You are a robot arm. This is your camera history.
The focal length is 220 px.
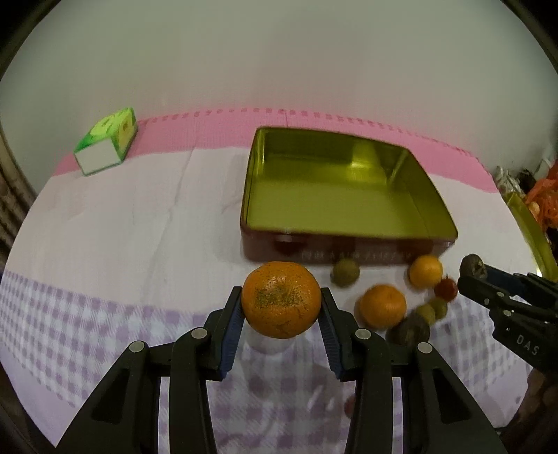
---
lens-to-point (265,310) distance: 9cm.
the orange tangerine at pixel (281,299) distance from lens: 10cm.
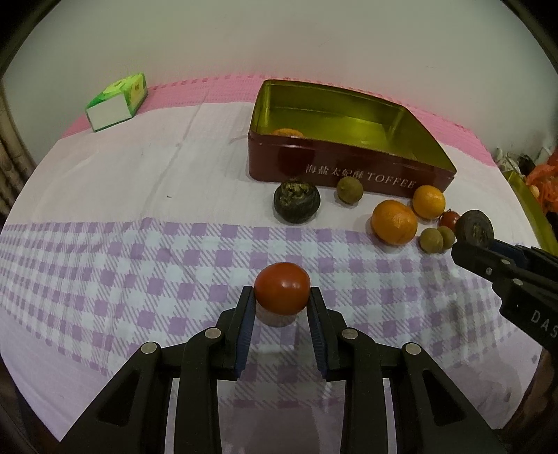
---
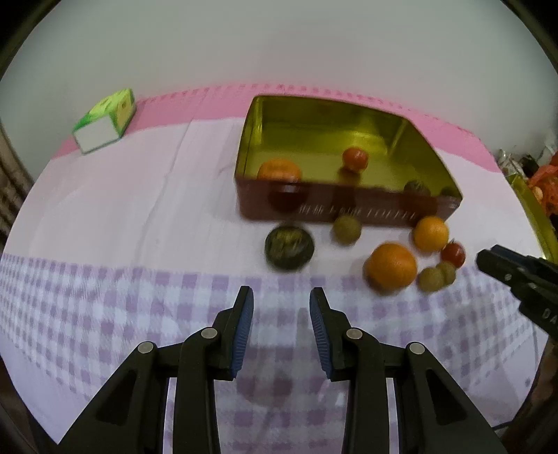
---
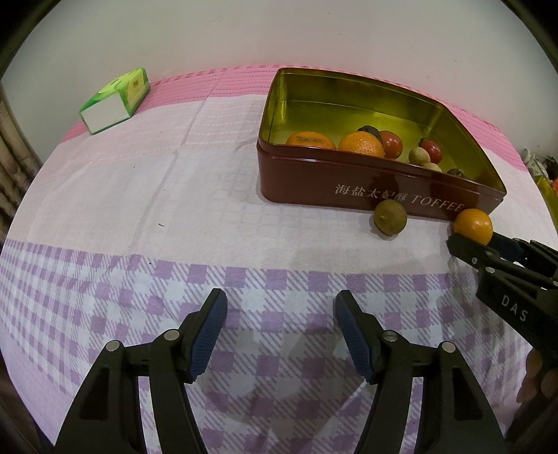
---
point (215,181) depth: 17cm.
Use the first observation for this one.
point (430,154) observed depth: 37cm.
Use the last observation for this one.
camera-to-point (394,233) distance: 14cm.
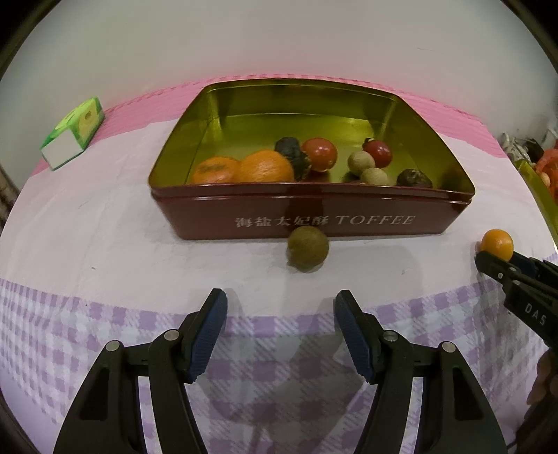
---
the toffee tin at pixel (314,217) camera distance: 12cm.
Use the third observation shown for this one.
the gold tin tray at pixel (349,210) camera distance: 18cm.
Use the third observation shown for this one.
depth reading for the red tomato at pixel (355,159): 22cm.
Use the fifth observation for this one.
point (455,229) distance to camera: 15cm.
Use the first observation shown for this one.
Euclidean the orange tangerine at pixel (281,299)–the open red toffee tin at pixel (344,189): 21cm.
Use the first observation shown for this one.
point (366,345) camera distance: 7cm.
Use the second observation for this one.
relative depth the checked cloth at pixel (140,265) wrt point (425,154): -9cm.
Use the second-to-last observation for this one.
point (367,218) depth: 15cm.
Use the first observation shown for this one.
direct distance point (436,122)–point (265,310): 59cm.
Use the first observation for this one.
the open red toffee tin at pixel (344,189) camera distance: 27cm.
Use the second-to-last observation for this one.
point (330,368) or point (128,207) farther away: Point (128,207).
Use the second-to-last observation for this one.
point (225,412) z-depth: 9cm.
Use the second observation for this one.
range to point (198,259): 15cm.
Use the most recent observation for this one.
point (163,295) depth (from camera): 12cm.
